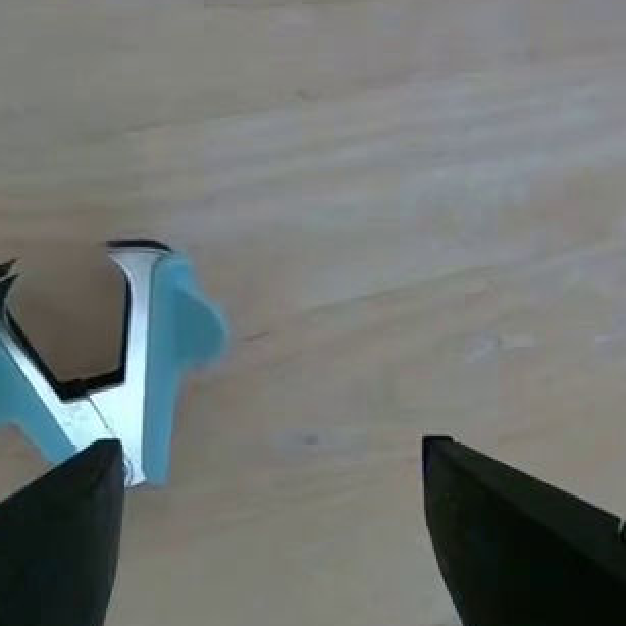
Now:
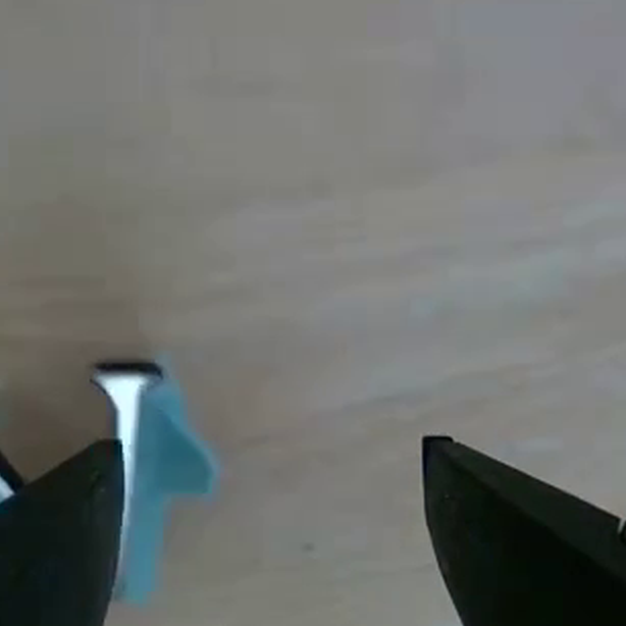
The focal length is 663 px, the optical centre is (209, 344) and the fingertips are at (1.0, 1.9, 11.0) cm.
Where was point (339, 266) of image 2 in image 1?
[328, 166]
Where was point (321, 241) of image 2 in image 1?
[310, 143]
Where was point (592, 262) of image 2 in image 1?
[565, 164]
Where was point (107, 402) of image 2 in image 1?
[120, 275]
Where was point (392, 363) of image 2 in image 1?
[382, 258]
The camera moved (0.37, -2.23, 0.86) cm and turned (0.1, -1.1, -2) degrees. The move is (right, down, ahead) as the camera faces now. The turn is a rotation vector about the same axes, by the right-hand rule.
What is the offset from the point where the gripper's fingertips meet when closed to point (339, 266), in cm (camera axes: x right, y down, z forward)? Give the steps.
Same point in image 1: (328, 166)
Lens distortion: small
With the camera's turn undone = (328, 166) rotated by (-0.1, 1.1, 2) degrees = (347, 171)
Parallax in y = 171 - 266 = -95 px
Pixels from centre = 171 - 344 = -173 px
Depth = (focal length * move down - pixels from centre * move ahead) / parallax = (663 * (-2.23) - (-173) * 0.86) / (-95) = (-1478.49 - (-148.78)) / (-95) = -1329.71 / (-95) = 14.0 cm
Right of the camera = (x - centre x) * depth / focal length = (339 - 209) * 14.0 / 663 = 2.7 cm
Down from the camera = (y - centre y) * depth / focal length = (266 - 344) * 14.0 / 663 = -1.6 cm
From the fingertips = (right, down, depth) - fingertips = (2.7, -1.6, 14.0) - (1.0, 1.9, 11.0) = (1.7, -3.5, 3.0) cm
Between the fingers? no
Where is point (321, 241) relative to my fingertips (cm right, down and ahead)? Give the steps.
Same point in image 1: (310, 143)
Lens distortion: small
With the camera's turn undone = (310, 143) rotated by (-0.1, 1.1, 2) degrees = (330, 147)
Parallax in y = 147 - 241 = -94 px
Pixels from centre = 147 - 344 = -197 px
Depth = (focal length * move down - pixels from centre * move ahead) / parallax = (663 * (-2.23) - (-197) * 0.86) / (-94) = (-1478.49 - (-169.42)) / (-94) = -1309.07 / (-94) = 13.9 cm
Right of the camera = (x - centre x) * depth / focal length = (321 - 209) * 13.9 / 663 = 2.3 cm
Down from the camera = (y - centre y) * depth / focal length = (241 - 344) * 13.9 / 663 = -2.2 cm
From the fingertips = (right, down, depth) - fingertips = (2.3, -2.2, 13.9) - (1.0, 1.9, 11.0) = (1.3, -4.1, 2.9) cm
Between the fingers? no
